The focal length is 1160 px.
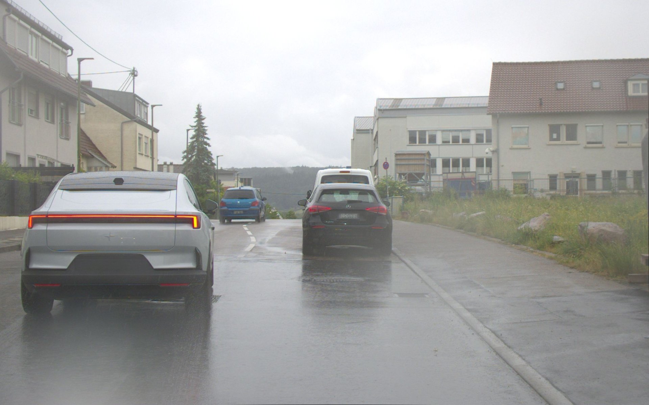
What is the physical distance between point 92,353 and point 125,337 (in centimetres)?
35

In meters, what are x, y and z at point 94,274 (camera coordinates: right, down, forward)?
(-2.20, 0.74, 11.19)

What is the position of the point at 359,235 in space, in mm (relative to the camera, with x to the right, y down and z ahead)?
(717, 718, 22375)

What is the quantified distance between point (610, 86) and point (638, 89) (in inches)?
80.1

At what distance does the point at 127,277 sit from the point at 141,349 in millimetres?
698

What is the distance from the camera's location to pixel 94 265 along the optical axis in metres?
11.2

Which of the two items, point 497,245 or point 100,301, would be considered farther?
point 497,245

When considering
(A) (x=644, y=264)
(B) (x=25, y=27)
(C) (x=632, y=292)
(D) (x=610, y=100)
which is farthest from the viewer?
(D) (x=610, y=100)

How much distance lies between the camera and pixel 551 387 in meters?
8.52

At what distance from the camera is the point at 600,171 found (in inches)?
3039

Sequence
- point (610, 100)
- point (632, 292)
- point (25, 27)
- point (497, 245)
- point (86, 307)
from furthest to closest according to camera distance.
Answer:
1. point (610, 100)
2. point (25, 27)
3. point (497, 245)
4. point (632, 292)
5. point (86, 307)

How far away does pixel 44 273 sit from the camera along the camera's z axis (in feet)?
37.0

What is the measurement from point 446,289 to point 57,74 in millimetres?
39951

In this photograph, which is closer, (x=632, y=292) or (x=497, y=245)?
(x=632, y=292)

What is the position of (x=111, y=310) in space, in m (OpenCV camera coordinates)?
(-2.05, 1.08, 11.23)

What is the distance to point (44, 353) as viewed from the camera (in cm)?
1131

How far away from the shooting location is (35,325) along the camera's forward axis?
445 inches

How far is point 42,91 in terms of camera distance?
2057 inches

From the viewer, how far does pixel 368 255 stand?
77.1ft

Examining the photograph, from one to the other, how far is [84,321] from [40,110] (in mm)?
43107

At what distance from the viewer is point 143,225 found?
1137 centimetres

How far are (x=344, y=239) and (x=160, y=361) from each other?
1140 cm

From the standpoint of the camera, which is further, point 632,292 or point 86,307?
point 632,292
